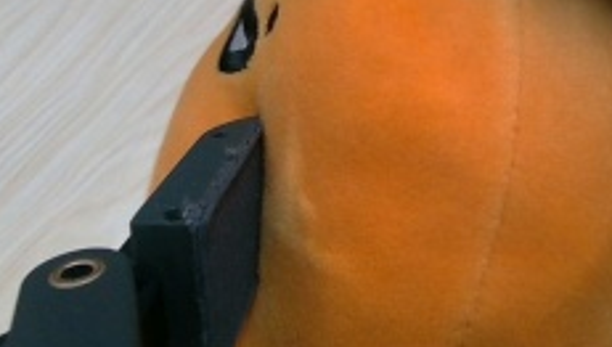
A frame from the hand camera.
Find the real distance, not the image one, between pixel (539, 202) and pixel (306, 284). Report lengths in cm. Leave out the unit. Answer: 3.3
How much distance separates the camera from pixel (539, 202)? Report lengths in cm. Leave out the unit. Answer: 7.2
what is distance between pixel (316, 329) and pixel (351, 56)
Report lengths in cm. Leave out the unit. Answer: 3.6
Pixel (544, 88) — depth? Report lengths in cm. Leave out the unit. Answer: 7.2
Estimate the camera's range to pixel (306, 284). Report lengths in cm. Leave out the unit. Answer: 7.9
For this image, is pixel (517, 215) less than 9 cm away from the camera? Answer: yep
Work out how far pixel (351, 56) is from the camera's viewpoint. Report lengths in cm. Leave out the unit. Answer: 7.5
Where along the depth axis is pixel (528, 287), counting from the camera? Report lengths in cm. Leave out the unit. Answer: 7.2
